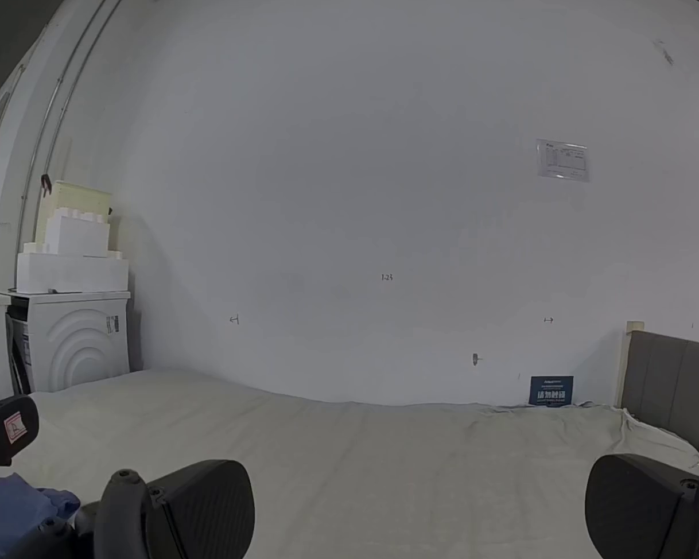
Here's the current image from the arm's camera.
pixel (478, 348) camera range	1099 millimeters.
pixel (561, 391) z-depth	1002 millimeters.
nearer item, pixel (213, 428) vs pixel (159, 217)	Pixel (213, 428).
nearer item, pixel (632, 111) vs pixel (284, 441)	Pixel (284, 441).
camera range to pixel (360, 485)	586 millimeters.
